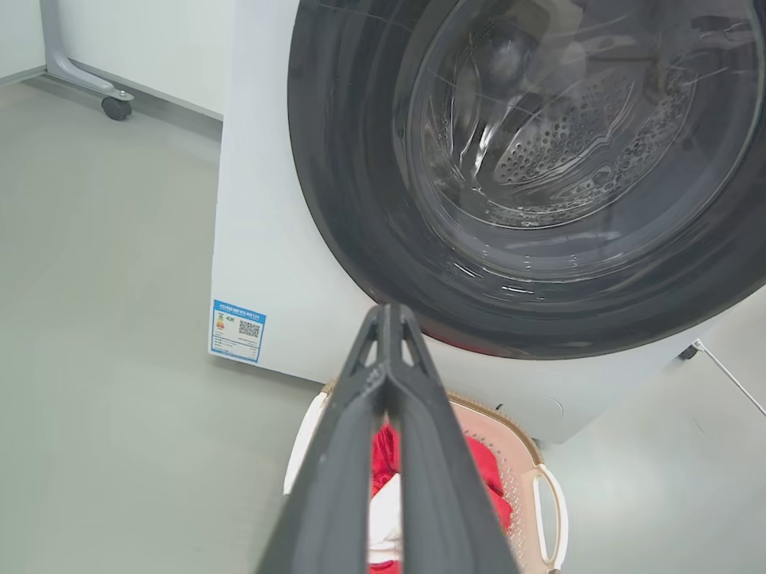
Q: Before I do anything, I need to know how wide the blue-bordered label seen at (239, 324) is. Measure in centimeters. No need to be exact. Leave out the unit.
A: 7
Q: Find the distance between the laundry basket seen at (487, 427) and the camera. Measure in centimeters. No need to be exact. Leave out the unit.
A: 52
Q: Camera distance of the blue-bordered label seen at (239, 324) in centimeters? No need to be exact. Leave out the unit.
A: 53
